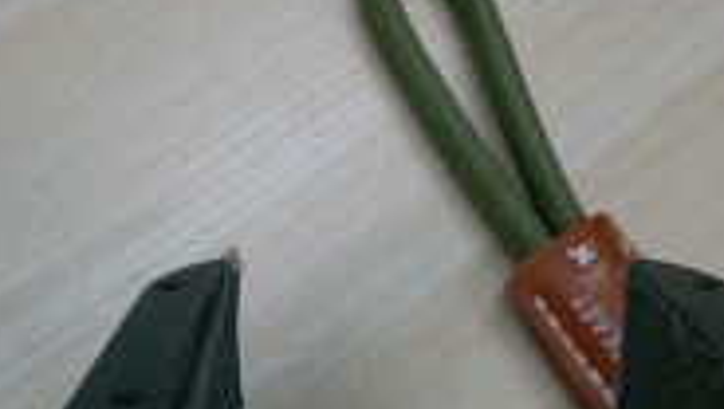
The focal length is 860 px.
Depth check: which is nearer the camera, point <694, 108> or point <356, 344>?
Answer:
point <356, 344>
Give me the depth of point <655, 222>. Use cm. Roughly is fine.
Answer:
16
From the camera, how far is point <332, 194>? Use cm. Roughly is fine.
Answer:
15
